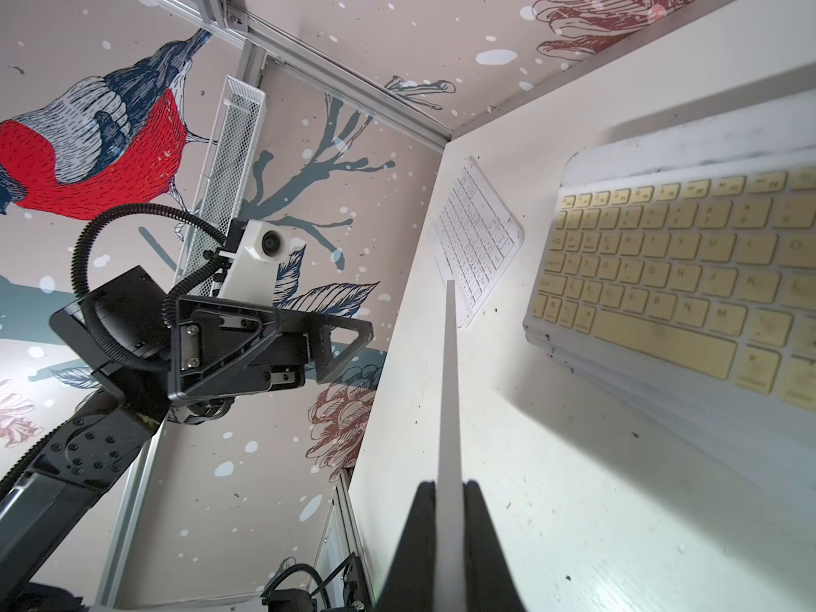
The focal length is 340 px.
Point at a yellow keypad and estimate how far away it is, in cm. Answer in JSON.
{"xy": [757, 362], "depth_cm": 16.0}
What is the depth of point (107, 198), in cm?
54.9
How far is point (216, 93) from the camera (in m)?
0.580
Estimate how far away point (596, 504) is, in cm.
25.4
